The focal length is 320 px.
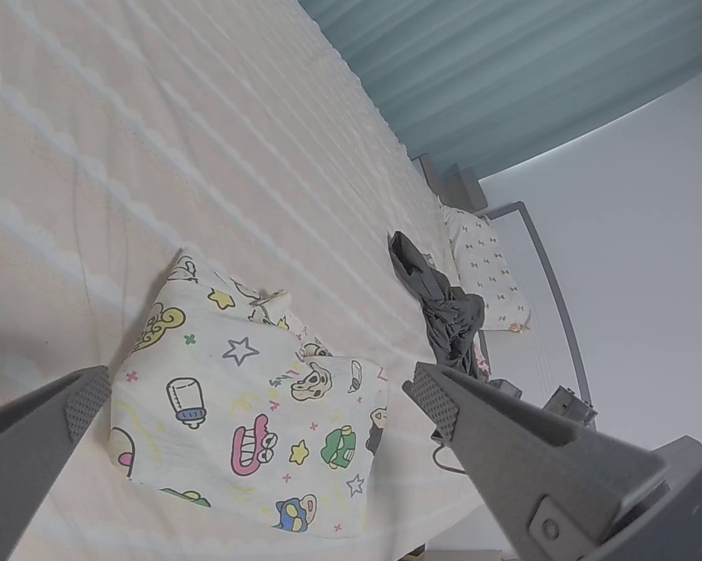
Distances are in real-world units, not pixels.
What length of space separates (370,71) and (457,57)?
443mm

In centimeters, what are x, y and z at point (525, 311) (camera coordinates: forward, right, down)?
(160.2, 86.0, 17.3)

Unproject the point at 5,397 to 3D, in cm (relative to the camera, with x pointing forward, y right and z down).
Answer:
(11.3, -17.9, 7.9)

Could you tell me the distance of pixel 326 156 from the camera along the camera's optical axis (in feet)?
2.01

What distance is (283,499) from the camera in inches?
9.73

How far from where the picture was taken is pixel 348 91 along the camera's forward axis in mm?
960

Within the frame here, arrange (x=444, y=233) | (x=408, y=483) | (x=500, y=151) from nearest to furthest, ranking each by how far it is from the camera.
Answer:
1. (x=408, y=483)
2. (x=444, y=233)
3. (x=500, y=151)

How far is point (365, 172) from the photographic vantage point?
802 mm

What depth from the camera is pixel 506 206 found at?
1.97 m

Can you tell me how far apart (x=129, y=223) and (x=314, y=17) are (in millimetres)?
1420

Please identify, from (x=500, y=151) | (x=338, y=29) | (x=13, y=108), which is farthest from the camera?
(x=500, y=151)

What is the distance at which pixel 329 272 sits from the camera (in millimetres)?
490

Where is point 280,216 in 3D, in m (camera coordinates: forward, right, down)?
(0.412, -0.090, -0.083)

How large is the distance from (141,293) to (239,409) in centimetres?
11.2

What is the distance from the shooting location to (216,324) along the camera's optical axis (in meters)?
0.22

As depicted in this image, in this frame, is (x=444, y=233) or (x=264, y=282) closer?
(x=264, y=282)

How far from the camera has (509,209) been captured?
6.410ft

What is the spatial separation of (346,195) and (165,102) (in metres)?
0.41

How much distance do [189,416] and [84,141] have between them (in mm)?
225

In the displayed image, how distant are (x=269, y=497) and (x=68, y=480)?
0.15 m

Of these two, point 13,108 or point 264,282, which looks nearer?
point 13,108

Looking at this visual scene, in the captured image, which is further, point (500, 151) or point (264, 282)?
point (500, 151)

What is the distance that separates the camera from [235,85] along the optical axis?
1.305 feet
